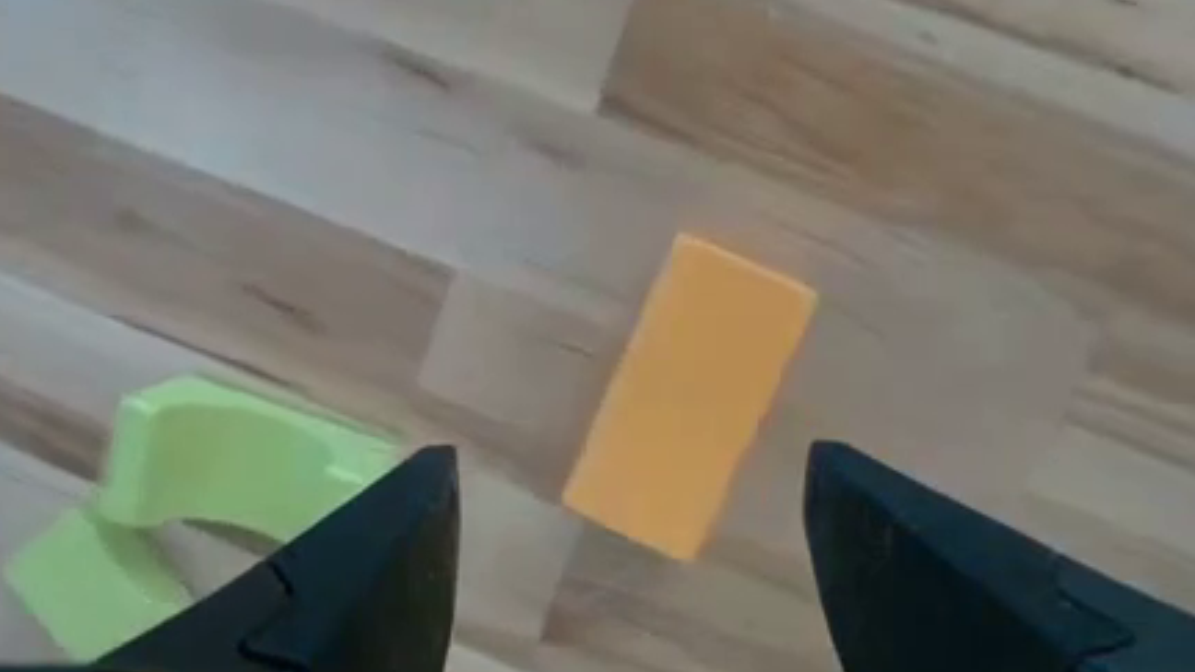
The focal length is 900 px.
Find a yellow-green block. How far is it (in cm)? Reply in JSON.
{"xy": [92, 579], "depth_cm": 22.1}
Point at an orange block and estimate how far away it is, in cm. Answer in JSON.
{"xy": [726, 311], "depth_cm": 17.5}
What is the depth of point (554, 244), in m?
0.208
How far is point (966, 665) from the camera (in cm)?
7.0
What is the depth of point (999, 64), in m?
0.188
